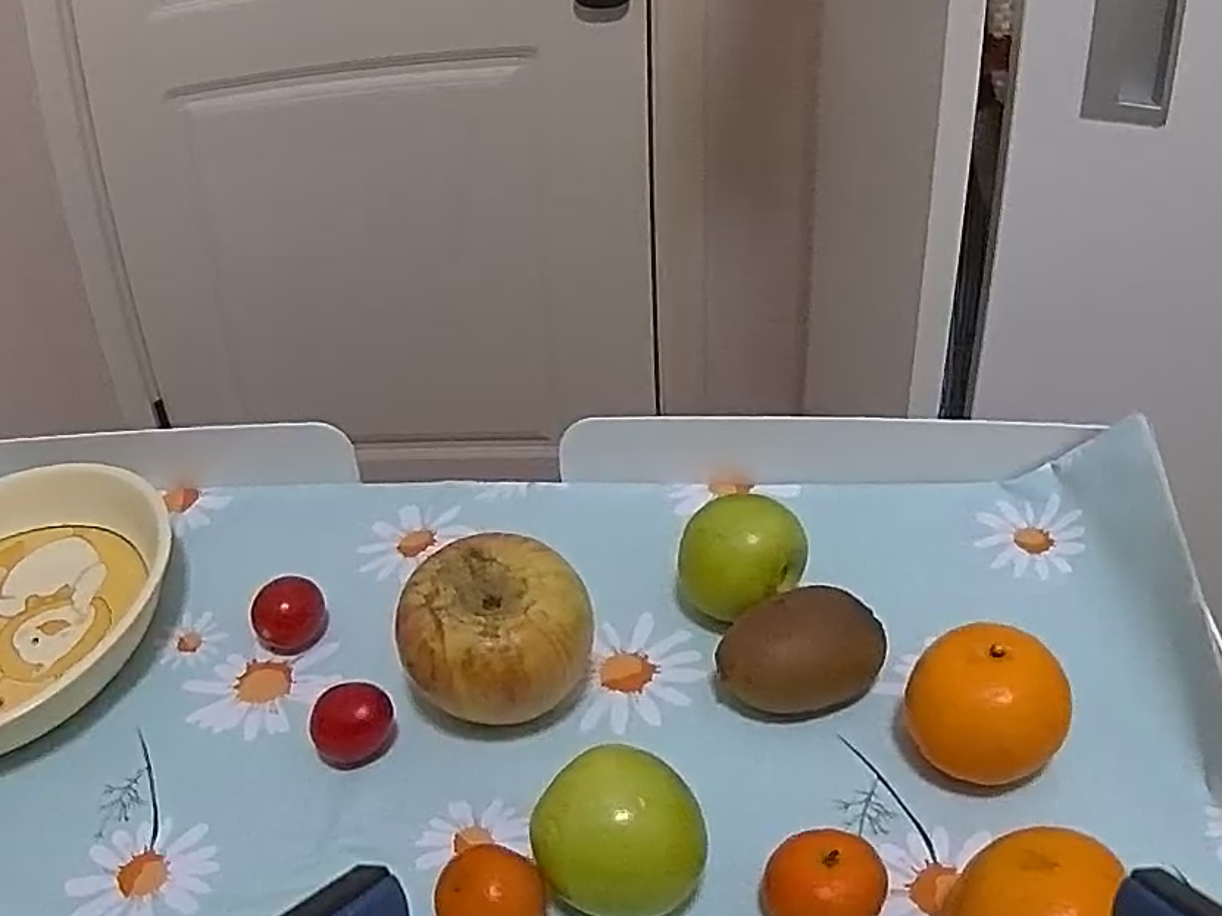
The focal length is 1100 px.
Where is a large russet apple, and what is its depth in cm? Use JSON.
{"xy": [494, 628], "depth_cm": 38.4}
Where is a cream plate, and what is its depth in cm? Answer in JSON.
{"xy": [133, 610], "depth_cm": 41.4}
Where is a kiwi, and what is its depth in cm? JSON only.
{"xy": [800, 650], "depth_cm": 41.4}
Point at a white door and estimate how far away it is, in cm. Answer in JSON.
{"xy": [388, 84], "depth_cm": 119.5}
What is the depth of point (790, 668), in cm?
41.3
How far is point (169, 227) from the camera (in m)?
1.293
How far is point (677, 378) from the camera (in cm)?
149.6
